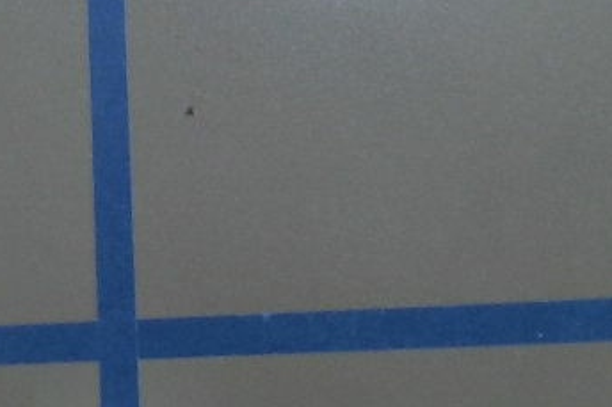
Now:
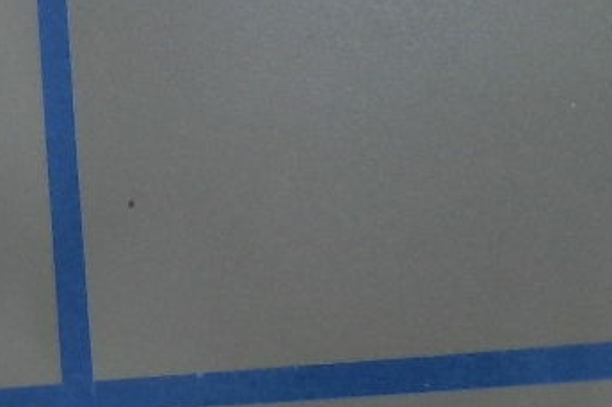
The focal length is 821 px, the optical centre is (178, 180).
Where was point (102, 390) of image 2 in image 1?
[146, 330]
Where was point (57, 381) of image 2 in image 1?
[92, 318]
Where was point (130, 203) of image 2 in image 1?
[189, 110]
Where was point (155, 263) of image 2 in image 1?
[217, 182]
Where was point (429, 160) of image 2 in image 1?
[550, 72]
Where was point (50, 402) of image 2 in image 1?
[83, 343]
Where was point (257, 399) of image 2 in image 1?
[334, 346]
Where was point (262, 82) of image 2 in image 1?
out of view
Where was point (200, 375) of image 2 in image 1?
[266, 316]
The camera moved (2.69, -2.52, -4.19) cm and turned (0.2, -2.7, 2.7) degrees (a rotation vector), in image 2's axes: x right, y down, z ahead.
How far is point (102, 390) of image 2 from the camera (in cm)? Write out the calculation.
Match in image 1: (146, 330)
Lens distortion: small
Without the rotation = (146, 330) rotated by (-0.2, 2.7, -2.7) degrees = (192, 333)
Shift in x = 192 - 102 = 90 px
Pixels from centre = 192 - 178 = 14 px
Depth = (focal length * move right - pixels from centre * move ahead) / shift = (821 * 2.69 - 14 * (-4.19)) / 90 = (2208.49 - (-58.66)) / 90 = 2267.15 / 90 = 25.2 cm
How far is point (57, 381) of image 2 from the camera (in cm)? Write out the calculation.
Match in image 1: (92, 318)
Lens distortion: small
Without the rotation = (92, 318) rotated by (-0.2, 2.7, -2.7) degrees = (138, 323)
Shift in x = 138 - 57 = 81 px
Pixels from centre = 138 - 178 = -40 px
Depth = (focal length * move right - pixels from centre * move ahead) / shift = (821 * 2.69 - (-40) * (-4.19)) / 81 = (2208.49 - 167.6) / 81 = 2040.89 / 81 = 25.2 cm
